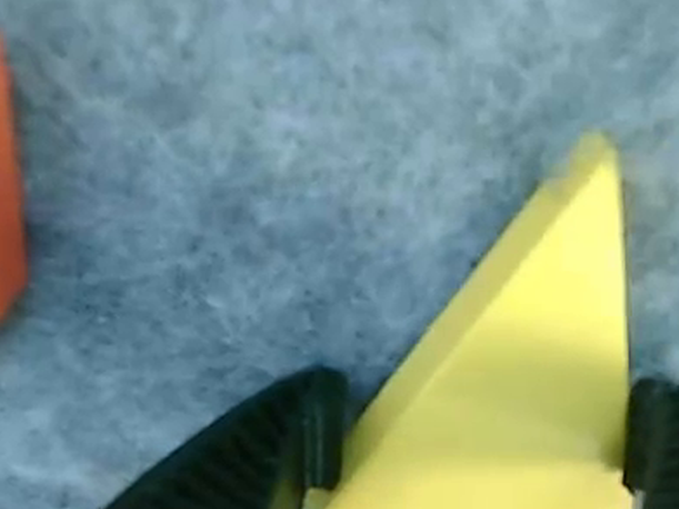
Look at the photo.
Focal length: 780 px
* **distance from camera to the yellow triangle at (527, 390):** 10.4 cm
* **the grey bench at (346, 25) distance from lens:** 8.5 cm
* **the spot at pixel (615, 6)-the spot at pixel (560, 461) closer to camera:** The spot at pixel (615, 6)
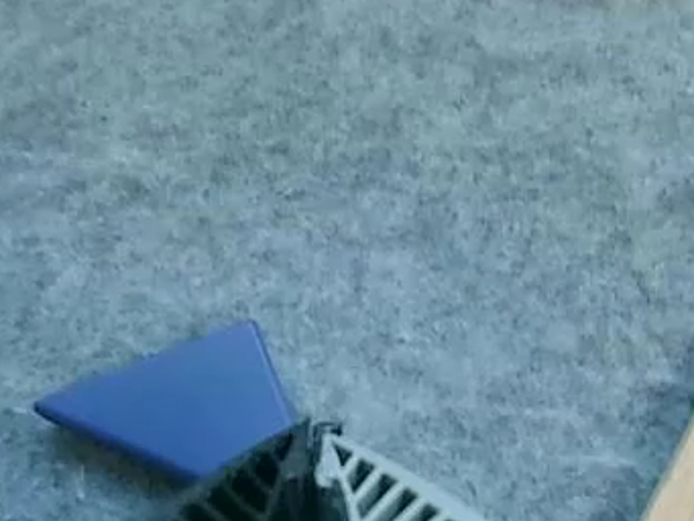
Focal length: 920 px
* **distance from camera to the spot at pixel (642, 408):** 18.0 cm
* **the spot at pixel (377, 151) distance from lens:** 21.3 cm
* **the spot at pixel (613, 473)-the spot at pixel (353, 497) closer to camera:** The spot at pixel (353, 497)
